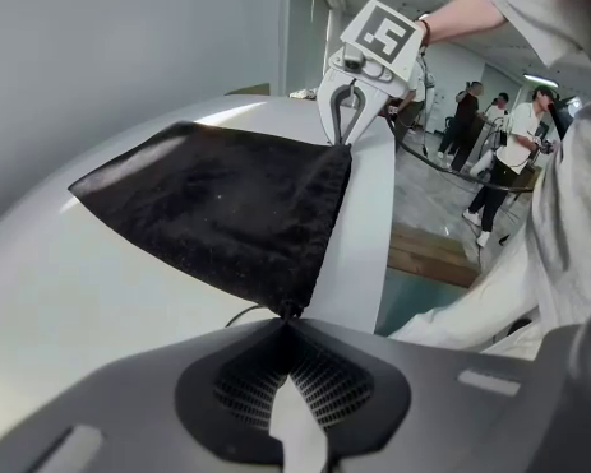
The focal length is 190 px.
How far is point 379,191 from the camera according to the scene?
0.22 m

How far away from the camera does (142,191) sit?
0.577ft

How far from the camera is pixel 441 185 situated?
7.475 ft

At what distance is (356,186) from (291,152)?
10.2 centimetres

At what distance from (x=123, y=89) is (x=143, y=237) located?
62.2cm

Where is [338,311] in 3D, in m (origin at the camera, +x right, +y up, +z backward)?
(0.029, -0.050, -0.123)

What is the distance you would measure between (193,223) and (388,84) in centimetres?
28.0

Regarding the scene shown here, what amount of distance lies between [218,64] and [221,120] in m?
0.68

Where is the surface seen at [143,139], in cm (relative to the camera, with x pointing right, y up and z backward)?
(-30.5, 19.2, -29.0)

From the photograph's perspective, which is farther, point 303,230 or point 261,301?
point 303,230

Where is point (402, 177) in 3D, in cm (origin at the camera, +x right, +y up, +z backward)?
(143.1, 75.7, -230.2)

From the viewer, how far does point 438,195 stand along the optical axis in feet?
6.87

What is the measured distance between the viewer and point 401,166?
8.312ft

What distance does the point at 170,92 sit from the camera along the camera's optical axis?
20.34 inches

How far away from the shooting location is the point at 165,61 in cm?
43.0

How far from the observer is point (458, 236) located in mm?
1612

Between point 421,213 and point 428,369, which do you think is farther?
point 421,213

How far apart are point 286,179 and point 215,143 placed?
0.15 metres

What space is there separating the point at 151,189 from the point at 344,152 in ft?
0.80

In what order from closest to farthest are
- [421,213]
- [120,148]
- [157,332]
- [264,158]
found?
[157,332], [264,158], [120,148], [421,213]

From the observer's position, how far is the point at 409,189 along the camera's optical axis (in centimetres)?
211.6

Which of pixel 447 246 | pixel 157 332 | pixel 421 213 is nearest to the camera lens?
pixel 157 332

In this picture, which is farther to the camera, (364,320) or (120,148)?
(120,148)
